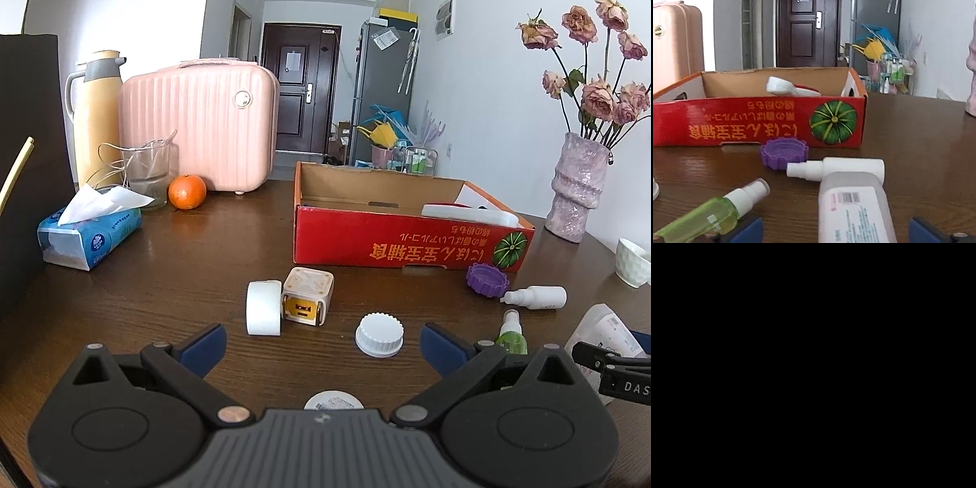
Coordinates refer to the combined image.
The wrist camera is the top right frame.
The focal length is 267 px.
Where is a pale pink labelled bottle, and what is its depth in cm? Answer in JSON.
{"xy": [857, 231], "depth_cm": 12.6}
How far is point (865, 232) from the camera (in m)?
0.125
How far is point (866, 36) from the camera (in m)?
2.643
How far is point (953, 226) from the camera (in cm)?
21.9
